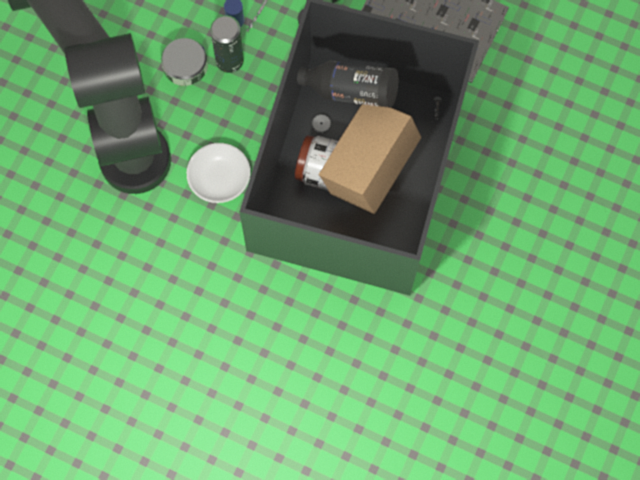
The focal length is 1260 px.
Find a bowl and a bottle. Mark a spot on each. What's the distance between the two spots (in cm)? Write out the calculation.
Bowl: at (218, 173), depth: about 228.0 cm
Bottle: at (352, 83), depth: about 209.5 cm
Offset across the image: about 27.5 cm
Depth offset = 228.0 - 209.5 = 18.5 cm
Total distance = sqrt(offset across the image^2 + depth offset^2) = sqrt(27.5^2 + 18.5^2) = 33.1 cm
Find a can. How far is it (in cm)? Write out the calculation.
Pixel: (227, 44)
Opposite edges: (213, 46), (241, 42)
Span in pixels = sqrt((241 - 213)^2 + (46 - 42)^2) = 28 px
True span: about 5.0 cm
Depth = focal length * true span / span in pixels = 1260 * 5.0 / 28 = 225.0 cm
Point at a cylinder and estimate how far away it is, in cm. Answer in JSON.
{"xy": [234, 10], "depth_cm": 231.7}
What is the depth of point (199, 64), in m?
2.31
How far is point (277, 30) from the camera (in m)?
2.37
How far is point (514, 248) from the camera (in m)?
2.24
